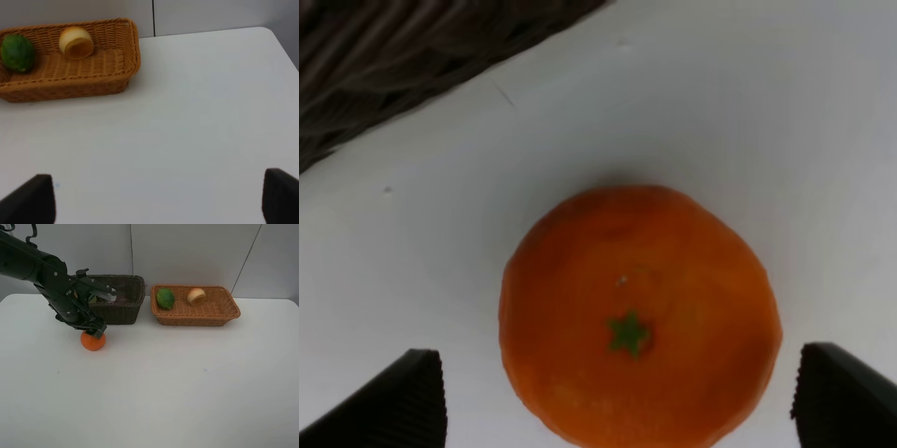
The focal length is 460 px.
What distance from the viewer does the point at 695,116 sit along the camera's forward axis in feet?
0.561

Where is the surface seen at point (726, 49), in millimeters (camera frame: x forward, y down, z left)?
(168, -56, -47)

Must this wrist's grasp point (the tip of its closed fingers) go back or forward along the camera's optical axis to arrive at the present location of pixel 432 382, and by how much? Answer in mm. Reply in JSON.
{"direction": "back", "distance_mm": 22}

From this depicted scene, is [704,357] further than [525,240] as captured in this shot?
No

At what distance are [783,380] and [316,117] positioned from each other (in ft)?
0.589

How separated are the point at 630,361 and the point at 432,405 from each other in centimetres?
5.3

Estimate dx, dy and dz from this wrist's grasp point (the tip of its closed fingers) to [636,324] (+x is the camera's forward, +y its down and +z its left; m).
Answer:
(0.009, -0.006, -0.005)

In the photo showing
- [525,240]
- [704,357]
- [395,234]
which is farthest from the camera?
[395,234]

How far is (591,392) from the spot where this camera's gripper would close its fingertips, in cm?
1.8

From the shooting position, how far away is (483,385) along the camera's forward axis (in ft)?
0.615

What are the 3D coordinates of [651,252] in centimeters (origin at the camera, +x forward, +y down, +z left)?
(12.7, 1.3, -1.5)

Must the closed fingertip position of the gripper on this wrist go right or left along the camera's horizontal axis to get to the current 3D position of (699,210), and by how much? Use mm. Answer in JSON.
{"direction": "right", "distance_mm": 26}

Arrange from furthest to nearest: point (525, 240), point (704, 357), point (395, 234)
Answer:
point (395, 234), point (525, 240), point (704, 357)

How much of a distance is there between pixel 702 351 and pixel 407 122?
137mm

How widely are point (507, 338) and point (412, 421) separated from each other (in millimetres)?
52

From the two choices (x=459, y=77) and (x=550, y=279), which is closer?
(x=550, y=279)

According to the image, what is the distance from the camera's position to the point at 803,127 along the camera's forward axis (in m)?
0.168

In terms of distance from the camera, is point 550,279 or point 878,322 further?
point 878,322

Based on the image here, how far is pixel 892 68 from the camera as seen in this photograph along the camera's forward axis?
16.3 cm

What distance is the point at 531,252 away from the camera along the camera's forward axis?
0.141 metres

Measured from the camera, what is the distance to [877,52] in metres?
0.163

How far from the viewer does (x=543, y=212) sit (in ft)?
0.589

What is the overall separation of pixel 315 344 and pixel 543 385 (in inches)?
4.68

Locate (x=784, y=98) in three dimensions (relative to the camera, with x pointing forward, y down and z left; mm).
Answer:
(167, -38, -68)

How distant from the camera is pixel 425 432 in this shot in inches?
3.60

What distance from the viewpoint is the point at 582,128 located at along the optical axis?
0.175 m

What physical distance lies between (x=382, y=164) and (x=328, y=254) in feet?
0.143
